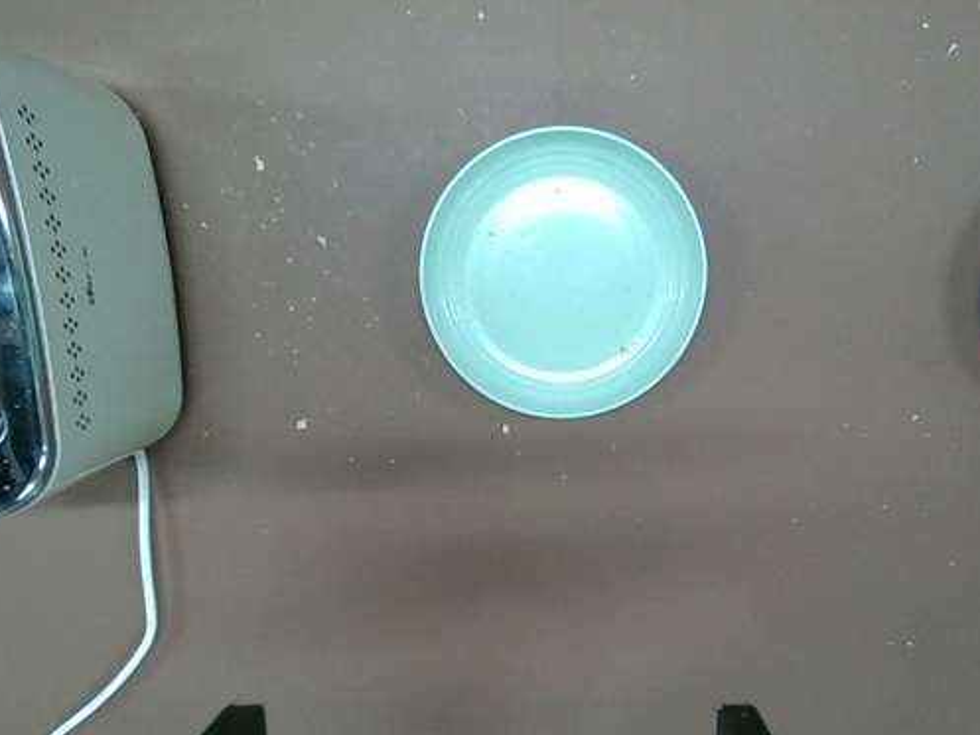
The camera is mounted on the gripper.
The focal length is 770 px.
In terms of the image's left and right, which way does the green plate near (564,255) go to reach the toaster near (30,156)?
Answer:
left
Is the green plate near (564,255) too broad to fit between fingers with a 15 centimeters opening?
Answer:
Yes
